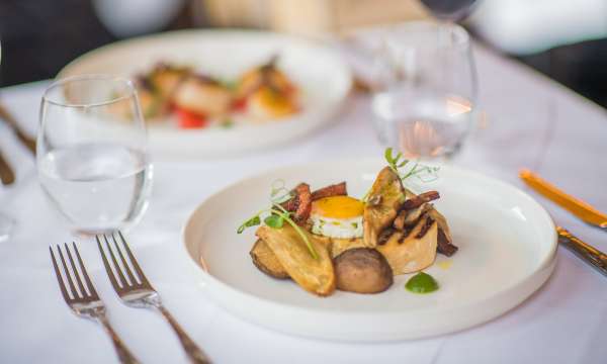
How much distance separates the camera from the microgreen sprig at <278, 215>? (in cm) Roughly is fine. Looks like 70 cm.
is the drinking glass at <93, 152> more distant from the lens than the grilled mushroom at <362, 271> Yes.
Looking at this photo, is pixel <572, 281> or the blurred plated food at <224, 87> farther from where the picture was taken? I'd go with the blurred plated food at <224, 87>.
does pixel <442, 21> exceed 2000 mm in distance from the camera No.
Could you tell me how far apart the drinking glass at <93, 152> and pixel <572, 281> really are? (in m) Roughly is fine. They're about 0.38 m apart.
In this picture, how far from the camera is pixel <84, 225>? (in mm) Roughly 789 mm.
